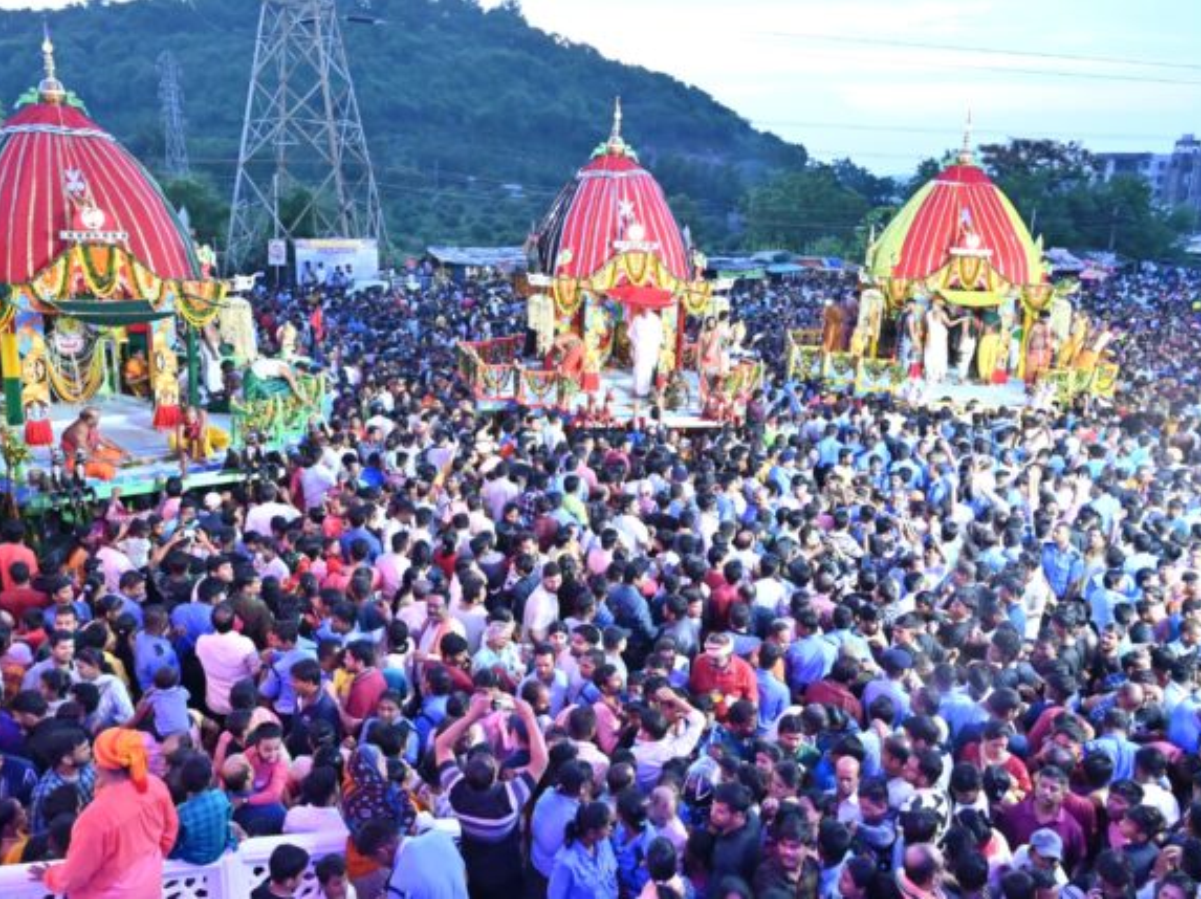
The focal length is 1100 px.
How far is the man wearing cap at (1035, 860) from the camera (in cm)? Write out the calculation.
Edges: (1008, 867), (1064, 868)
True size: about 23.1 cm
Size in the image = sqrt((1064 - 1008)^2 + (868 - 867)^2) = 56 px
Distance = focal length * true size / size in the image = 1100 * 23.1 / 56 = 453.8 cm
